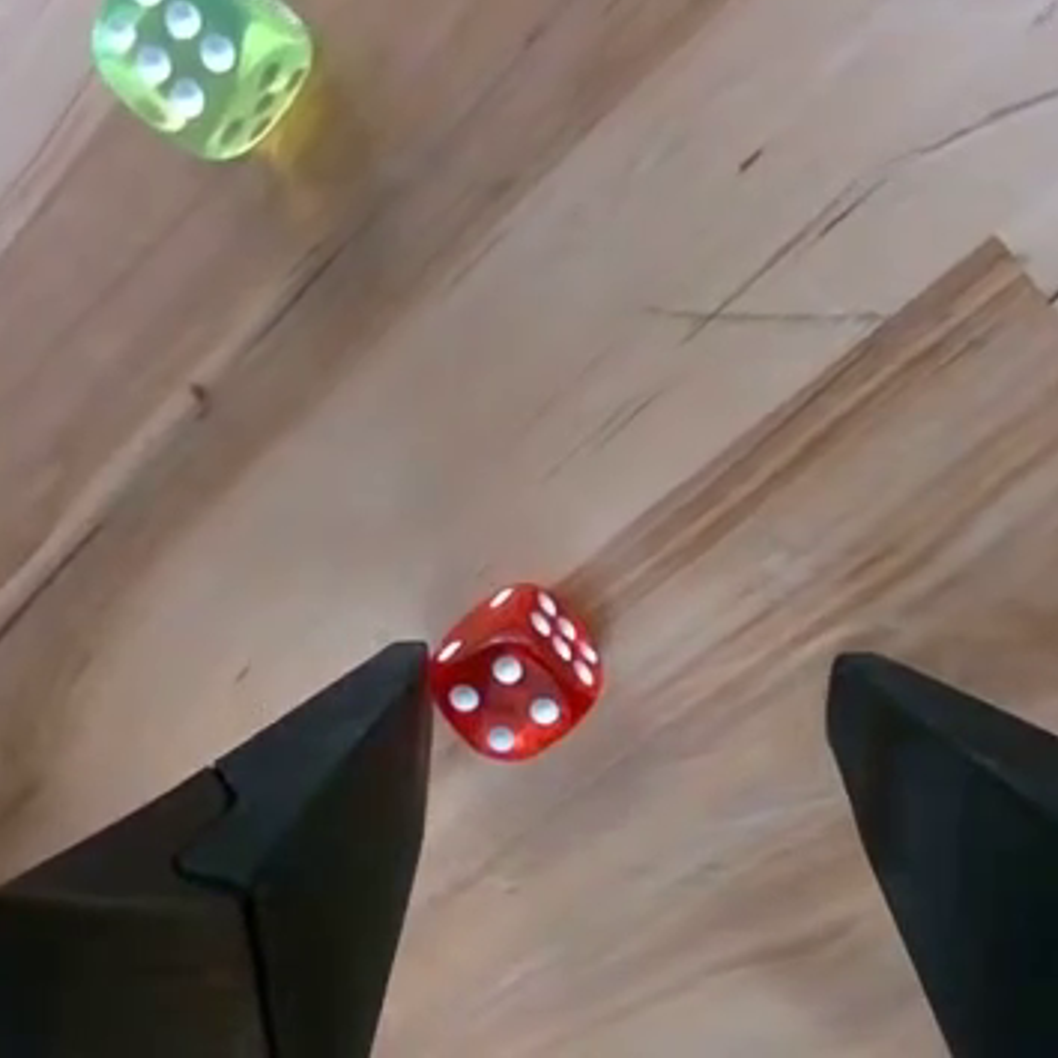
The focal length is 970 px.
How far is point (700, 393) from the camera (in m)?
0.099
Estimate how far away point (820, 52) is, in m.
0.085
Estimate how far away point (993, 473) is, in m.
0.097
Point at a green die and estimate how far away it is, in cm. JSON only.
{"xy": [201, 43], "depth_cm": 8.4}
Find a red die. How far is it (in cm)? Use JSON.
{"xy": [515, 679], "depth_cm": 10.2}
